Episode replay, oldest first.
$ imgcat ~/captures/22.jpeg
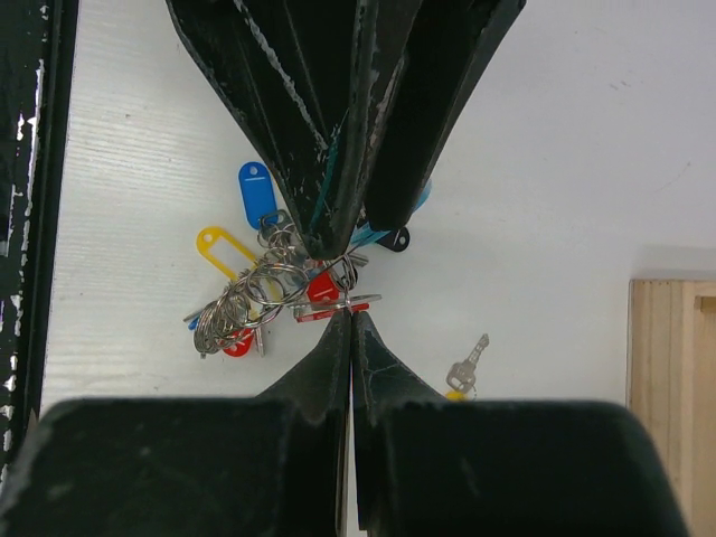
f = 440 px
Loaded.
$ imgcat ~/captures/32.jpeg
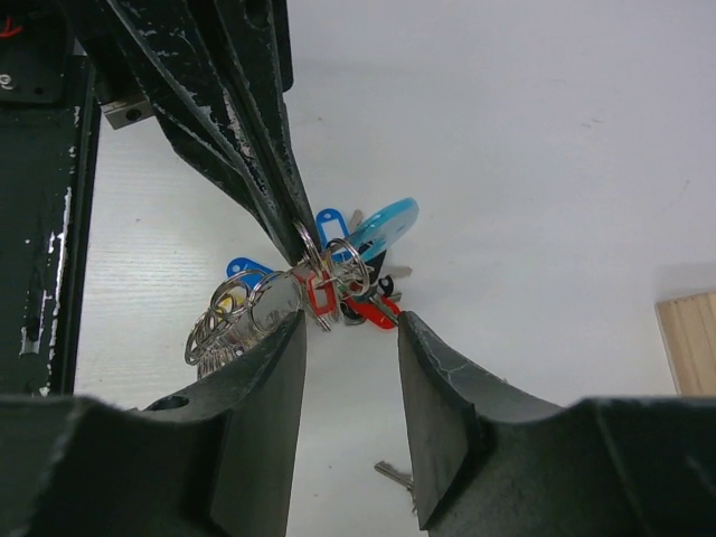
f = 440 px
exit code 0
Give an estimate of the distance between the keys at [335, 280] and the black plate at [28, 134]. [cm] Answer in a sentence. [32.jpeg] The distance is about 30.4 cm.
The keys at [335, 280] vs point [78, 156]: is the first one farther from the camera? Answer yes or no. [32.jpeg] no
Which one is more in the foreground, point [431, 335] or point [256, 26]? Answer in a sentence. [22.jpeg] Point [256, 26] is closer to the camera.
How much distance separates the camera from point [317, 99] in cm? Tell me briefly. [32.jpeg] Roughly 38.1 cm.
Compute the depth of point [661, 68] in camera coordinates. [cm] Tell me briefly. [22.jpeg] Looks like 43.3 cm.
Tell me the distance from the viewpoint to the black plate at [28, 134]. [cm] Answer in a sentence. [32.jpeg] The depth is 32.3 cm.
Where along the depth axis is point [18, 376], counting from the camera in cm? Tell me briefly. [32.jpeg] 28.4 cm.
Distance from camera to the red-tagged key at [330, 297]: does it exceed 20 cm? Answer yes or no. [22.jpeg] yes
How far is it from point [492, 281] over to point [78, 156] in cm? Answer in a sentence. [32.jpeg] I'd say 34.2 cm.
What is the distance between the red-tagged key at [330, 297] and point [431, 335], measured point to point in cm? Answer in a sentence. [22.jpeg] It's about 9.3 cm.
